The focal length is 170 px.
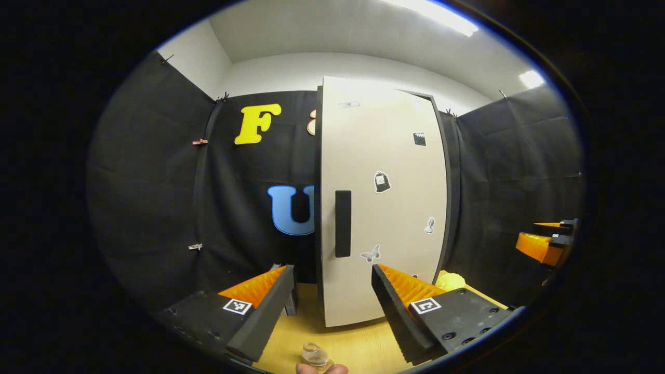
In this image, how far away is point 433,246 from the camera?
38.2cm

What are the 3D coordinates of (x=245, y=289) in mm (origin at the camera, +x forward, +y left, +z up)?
(92, 64, -85)

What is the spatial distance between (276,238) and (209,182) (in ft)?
1.888

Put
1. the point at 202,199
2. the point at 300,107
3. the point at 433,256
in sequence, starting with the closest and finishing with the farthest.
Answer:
the point at 433,256 → the point at 202,199 → the point at 300,107

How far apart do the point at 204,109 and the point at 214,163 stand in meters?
0.466

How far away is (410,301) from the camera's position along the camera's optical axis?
0.075 m

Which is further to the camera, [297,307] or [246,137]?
[246,137]

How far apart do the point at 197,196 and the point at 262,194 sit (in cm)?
44.9

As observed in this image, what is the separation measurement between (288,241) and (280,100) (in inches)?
39.98

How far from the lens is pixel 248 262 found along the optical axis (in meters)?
0.842

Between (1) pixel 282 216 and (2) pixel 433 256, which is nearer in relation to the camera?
(2) pixel 433 256

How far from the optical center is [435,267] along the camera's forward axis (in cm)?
37.9

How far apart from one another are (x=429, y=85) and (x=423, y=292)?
1.721m

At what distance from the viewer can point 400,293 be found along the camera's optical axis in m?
0.089

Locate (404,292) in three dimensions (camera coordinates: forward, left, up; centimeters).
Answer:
(8.9, -5.3, -8.4)

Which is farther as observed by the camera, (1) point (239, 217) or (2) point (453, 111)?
(2) point (453, 111)

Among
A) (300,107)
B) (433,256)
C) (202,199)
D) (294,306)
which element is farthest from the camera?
(300,107)

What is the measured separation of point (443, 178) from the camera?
397mm

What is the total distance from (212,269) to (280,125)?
1.167 metres

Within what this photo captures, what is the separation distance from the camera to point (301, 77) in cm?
96.7

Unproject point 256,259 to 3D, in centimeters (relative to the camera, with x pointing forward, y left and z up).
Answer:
(85.2, 44.5, -48.4)

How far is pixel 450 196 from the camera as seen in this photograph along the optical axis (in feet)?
1.277

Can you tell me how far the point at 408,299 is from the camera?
0.256 feet
